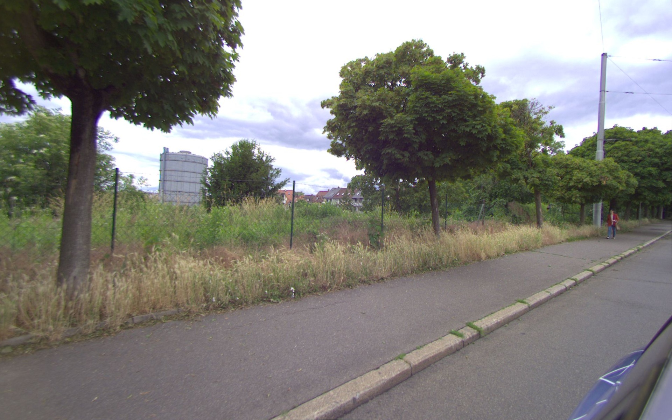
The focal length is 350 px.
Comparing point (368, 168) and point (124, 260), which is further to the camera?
point (368, 168)

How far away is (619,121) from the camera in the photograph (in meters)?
25.6

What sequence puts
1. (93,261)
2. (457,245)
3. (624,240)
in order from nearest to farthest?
(93,261)
(457,245)
(624,240)

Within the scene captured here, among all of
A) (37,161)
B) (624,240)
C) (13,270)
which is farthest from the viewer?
(624,240)

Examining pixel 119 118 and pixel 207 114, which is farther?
pixel 207 114

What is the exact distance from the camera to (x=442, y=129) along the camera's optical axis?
711cm

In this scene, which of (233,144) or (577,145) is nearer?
(233,144)

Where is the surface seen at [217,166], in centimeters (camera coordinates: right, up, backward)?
(-447, 148, -1357)

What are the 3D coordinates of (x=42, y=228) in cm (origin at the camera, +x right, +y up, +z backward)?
(-614, -46, -738)

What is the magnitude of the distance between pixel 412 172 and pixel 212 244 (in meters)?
4.76

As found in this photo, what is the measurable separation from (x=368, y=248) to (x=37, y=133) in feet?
39.4

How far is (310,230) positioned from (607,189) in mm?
19052

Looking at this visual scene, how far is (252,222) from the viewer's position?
26.9ft

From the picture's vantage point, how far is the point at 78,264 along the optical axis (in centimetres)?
366

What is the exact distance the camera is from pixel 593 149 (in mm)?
24726

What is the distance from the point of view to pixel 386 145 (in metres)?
7.82

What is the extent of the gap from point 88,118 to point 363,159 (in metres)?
6.32

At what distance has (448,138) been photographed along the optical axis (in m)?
7.59

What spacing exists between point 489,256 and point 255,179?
28.6 feet

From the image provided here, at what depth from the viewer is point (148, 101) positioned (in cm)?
369

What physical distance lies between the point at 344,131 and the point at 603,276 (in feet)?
23.7

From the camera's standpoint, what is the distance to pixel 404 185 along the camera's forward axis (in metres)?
23.4

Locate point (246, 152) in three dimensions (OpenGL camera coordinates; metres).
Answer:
(-3.38, 2.06, -13.84)
